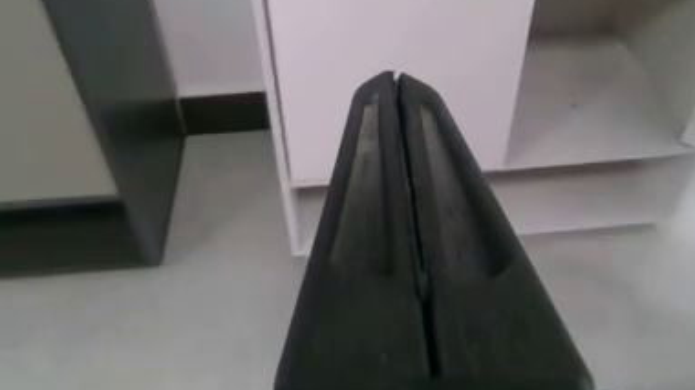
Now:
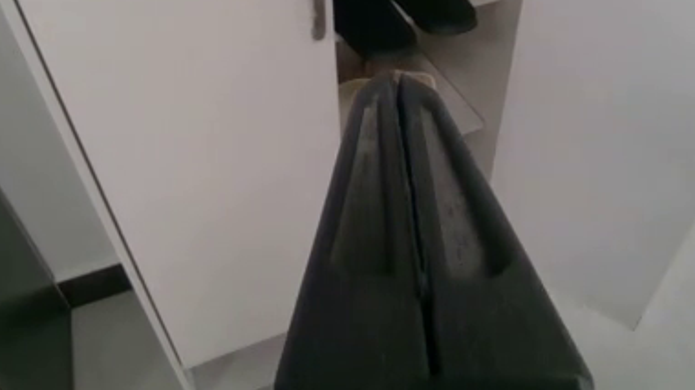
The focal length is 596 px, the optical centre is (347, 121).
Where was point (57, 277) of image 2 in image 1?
[181, 92]
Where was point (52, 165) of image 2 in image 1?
out of view
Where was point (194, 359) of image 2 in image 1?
[306, 178]
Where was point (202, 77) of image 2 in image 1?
out of view
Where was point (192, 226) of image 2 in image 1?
out of view
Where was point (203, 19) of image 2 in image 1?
out of view
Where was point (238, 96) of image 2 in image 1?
out of view
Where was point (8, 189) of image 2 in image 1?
out of view
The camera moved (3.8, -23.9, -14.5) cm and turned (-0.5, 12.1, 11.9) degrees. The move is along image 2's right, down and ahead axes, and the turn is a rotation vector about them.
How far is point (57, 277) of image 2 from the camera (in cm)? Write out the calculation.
Same point in image 1: (181, 92)
Lens distortion: small
With the camera's turn undone = (181, 92) rotated by (0.5, -12.1, -11.9) degrees = (32, 136)
Shift in y = 136 - 277 = -141 px
Pixels from centre = 136 - 121 = 15 px
Depth = (focal length * move down - pixels from centre * move ahead) / shift = (596 * (-23.9) - 15 * (-14.5)) / (-141) = (-14244.4 - (-217.5)) / (-141) = -14026.9 / (-141) = 99.5 cm
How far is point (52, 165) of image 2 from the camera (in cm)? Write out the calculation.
Same point in image 1: out of view, so can't triangulate
Estimated depth: about 87.2 cm
